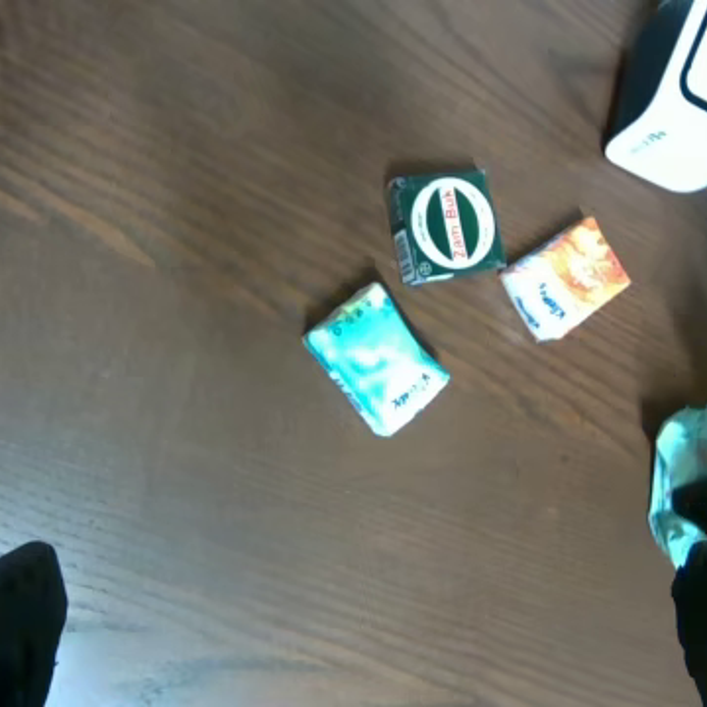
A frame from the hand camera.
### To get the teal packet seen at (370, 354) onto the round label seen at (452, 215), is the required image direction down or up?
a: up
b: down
a

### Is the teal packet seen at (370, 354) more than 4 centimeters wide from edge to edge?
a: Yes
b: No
a

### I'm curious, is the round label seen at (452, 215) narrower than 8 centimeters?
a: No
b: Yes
b

